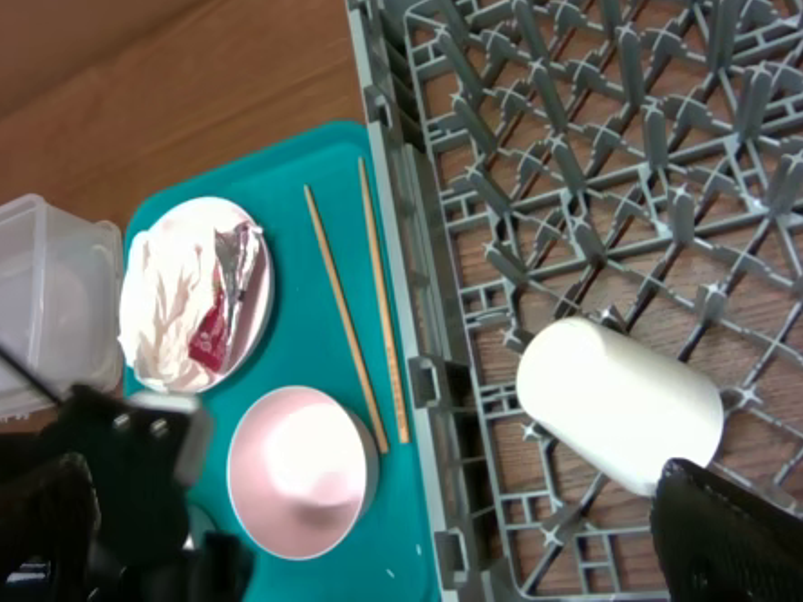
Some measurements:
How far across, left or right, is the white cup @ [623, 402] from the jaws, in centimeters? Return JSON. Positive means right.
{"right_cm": 12}
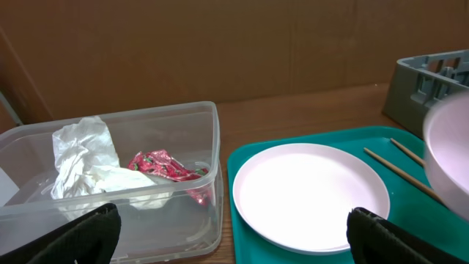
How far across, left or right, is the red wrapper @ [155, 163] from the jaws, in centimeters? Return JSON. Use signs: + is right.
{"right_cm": -12}
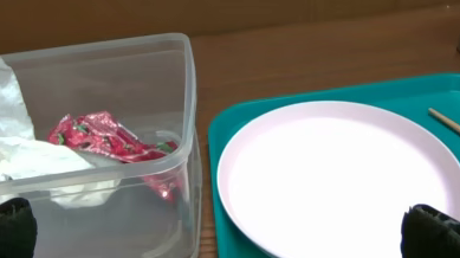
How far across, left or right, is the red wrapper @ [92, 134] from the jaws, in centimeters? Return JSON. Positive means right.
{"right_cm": -12}
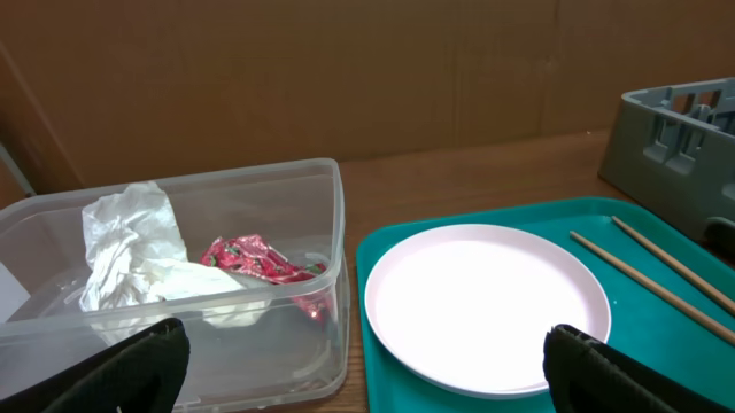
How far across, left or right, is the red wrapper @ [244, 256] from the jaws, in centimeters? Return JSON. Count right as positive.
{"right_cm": -12}
